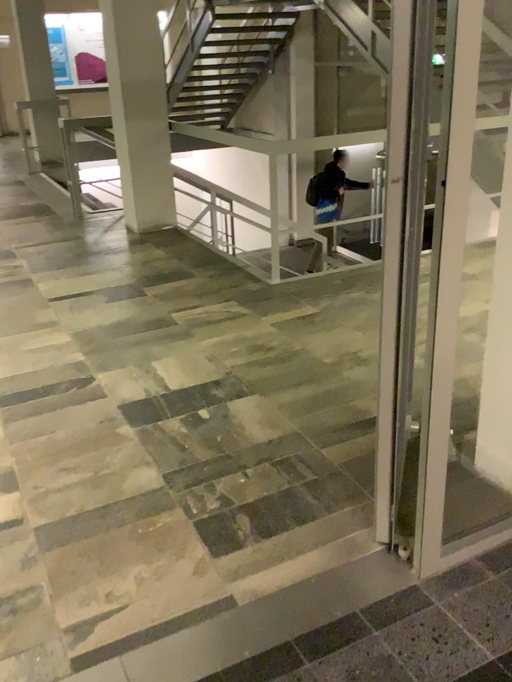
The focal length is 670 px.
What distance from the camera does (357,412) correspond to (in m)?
2.77

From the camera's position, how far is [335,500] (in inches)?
88.5

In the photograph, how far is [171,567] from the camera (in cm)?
199

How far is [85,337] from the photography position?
3631mm

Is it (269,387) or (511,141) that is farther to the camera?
(269,387)

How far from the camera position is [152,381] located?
10.3 ft

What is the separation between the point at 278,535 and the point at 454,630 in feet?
1.92

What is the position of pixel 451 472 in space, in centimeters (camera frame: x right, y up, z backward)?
(68, -46, -235)

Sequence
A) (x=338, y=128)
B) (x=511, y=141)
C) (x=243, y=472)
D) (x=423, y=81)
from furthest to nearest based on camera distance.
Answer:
(x=338, y=128)
(x=243, y=472)
(x=511, y=141)
(x=423, y=81)

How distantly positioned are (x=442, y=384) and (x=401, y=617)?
2.09ft

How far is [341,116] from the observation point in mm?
4337

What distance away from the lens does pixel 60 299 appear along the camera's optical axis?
4196mm

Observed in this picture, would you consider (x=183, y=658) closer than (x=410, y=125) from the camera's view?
No

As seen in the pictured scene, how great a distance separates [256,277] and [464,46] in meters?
3.23

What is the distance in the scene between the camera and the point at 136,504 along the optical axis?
2.27m

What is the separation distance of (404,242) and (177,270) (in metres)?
3.21

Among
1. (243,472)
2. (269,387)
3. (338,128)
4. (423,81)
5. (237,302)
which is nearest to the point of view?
(423,81)

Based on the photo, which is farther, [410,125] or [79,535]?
[79,535]

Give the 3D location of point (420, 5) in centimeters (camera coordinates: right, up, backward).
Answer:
(35, 72, -140)

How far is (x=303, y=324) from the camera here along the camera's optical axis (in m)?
3.68

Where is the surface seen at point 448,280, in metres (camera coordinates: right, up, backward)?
(0.45, 0.14, -1.55)

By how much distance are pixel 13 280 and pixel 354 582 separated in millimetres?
3484

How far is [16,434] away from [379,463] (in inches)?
61.9
